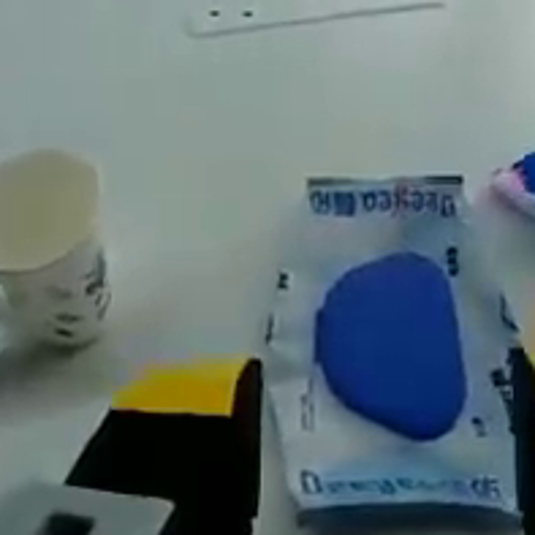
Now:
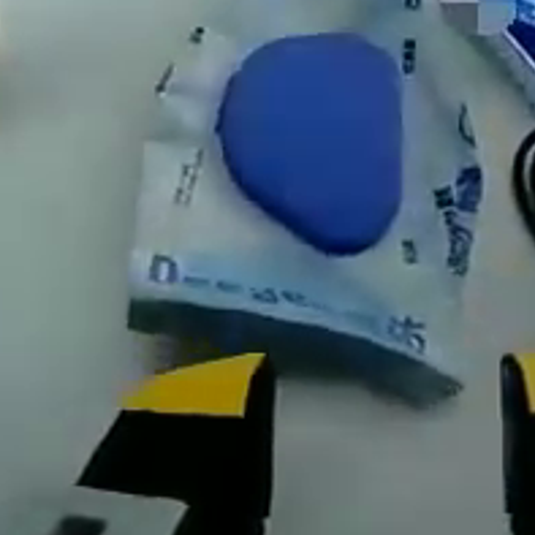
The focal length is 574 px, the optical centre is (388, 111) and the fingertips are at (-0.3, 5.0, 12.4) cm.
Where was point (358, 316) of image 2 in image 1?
[448, 483]
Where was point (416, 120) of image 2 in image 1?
[468, 317]
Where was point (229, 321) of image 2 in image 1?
[364, 511]
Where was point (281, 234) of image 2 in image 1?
[384, 434]
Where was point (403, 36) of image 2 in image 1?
[445, 245]
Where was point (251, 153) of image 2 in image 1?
[347, 374]
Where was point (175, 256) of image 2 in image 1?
[314, 469]
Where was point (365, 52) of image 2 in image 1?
[417, 266]
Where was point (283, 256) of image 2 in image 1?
[390, 451]
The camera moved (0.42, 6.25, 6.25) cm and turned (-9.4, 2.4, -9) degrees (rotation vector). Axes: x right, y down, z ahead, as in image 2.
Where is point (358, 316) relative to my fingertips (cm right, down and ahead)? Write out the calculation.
In image 1: (448, 483)
Lens distortion: too large to triangulate
Estimated depth ≈ 17.1 cm
Right of the camera ≈ -1.0 cm
Down from the camera ≈ 6.4 cm
From the fingertips = (right, down, depth) - fingertips = (-1.0, 6.4, 17.1) - (-0.3, 5.0, 12.4) = (-0.7, 1.4, 4.7) cm
Between the fingers? no
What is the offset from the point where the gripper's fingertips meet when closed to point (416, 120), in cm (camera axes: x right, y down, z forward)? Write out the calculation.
In image 1: (468, 317)
Lens distortion: too large to triangulate
Estimated depth ≈ 24.9 cm
Right of the camera = (x - centre x) × depth / focal length = (416 - 388) × 24.9 / 574 = 1.2 cm
Down from the camera = (y - centre y) × depth / focal length = (120 - 111) × 24.9 / 574 = 0.4 cm
From the fingertips = (right, down, depth) - fingertips = (1.2, 0.4, 24.9) - (-0.3, 5.0, 12.4) = (1.5, -4.6, 12.5) cm
Between the fingers? no
